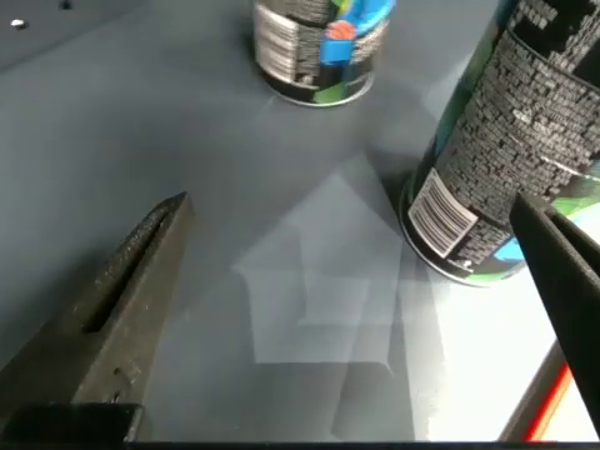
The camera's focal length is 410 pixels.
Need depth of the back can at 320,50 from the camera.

About 0.201 metres.

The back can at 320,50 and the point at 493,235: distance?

About 0.121 metres.

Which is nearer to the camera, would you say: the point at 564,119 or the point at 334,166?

The point at 564,119.

